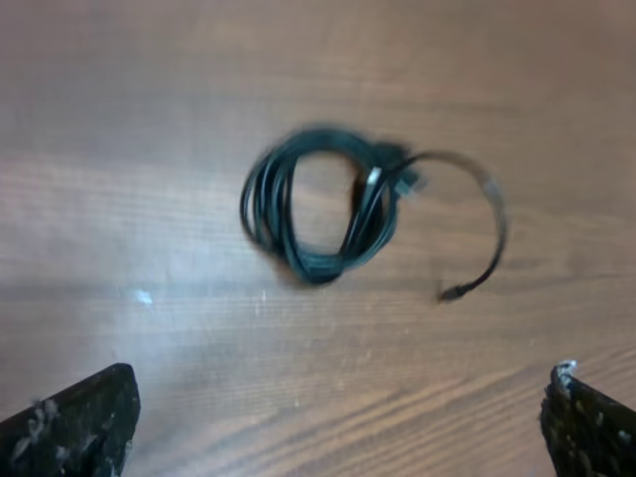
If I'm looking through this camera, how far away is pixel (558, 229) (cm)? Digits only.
47.0
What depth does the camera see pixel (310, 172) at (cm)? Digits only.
34.4
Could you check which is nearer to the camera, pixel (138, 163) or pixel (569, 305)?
pixel (138, 163)
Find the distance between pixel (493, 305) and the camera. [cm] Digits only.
40.9
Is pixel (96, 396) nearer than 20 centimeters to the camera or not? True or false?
true
